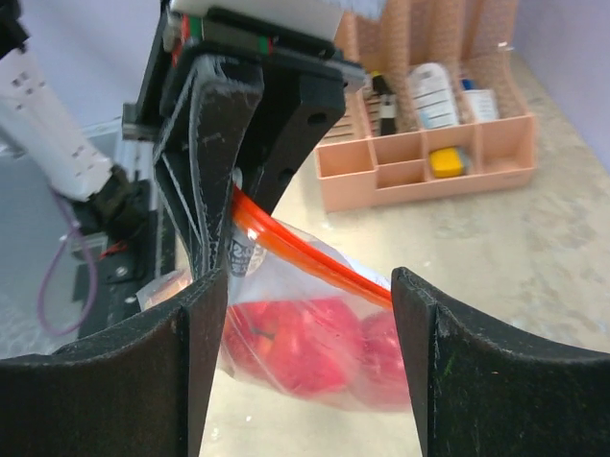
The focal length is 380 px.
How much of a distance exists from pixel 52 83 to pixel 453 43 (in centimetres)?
72.8

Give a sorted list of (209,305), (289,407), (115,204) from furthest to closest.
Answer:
(115,204)
(289,407)
(209,305)

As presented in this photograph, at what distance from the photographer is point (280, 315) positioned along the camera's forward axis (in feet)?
0.676

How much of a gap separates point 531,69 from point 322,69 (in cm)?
77.2

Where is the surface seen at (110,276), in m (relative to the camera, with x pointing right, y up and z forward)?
(-0.307, -0.077, 0.597)

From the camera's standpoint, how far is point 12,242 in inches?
26.20

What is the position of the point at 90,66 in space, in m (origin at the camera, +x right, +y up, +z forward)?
(-0.397, 0.300, 0.702)

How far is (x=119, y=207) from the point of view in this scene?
569mm

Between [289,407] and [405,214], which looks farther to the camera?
[405,214]

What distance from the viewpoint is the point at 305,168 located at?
0.672 metres

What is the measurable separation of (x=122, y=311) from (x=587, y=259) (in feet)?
2.211

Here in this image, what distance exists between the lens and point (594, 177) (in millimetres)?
582

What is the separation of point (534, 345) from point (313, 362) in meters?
0.164

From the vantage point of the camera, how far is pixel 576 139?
24.53 inches

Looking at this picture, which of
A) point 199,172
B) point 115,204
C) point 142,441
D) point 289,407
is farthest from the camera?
point 115,204

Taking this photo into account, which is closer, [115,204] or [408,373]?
[408,373]

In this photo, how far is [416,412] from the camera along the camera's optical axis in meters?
0.115

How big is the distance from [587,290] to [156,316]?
58.1 centimetres

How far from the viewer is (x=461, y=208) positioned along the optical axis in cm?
58.5

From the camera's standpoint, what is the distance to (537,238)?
0.542m

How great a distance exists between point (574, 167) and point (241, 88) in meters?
0.660

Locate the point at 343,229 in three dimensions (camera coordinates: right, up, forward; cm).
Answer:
(6.1, -0.2, 59.6)

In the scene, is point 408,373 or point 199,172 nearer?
point 408,373
